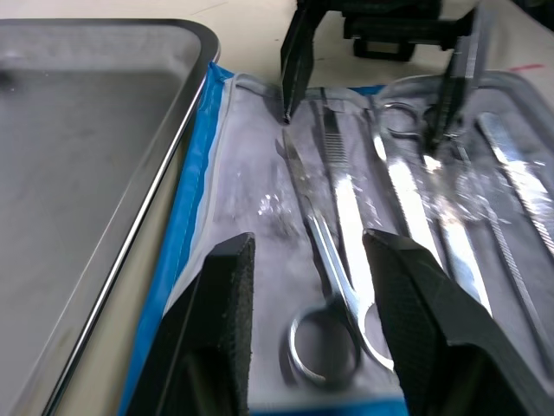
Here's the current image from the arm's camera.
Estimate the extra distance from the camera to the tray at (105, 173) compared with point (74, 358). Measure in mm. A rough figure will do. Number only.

74

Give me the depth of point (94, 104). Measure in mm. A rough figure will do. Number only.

218

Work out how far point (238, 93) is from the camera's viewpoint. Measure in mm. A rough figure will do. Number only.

191

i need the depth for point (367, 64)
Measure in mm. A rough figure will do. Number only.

213

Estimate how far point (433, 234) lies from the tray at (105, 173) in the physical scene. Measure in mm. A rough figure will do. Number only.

161

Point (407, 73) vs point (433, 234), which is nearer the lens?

point (433, 234)

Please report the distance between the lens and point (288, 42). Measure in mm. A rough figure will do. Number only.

177

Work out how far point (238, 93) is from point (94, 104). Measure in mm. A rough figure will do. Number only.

100

